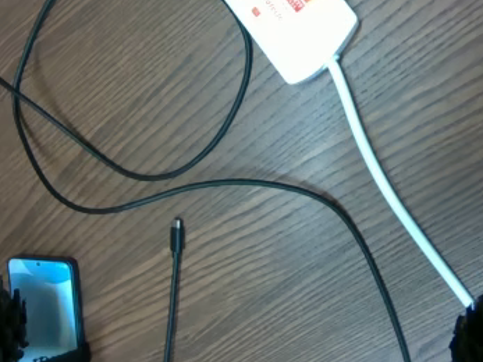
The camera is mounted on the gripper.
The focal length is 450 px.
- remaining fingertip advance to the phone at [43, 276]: 25.7cm.
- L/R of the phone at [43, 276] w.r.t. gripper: Left.
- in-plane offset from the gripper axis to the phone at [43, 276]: 19.4cm to the left, 20.8cm down.
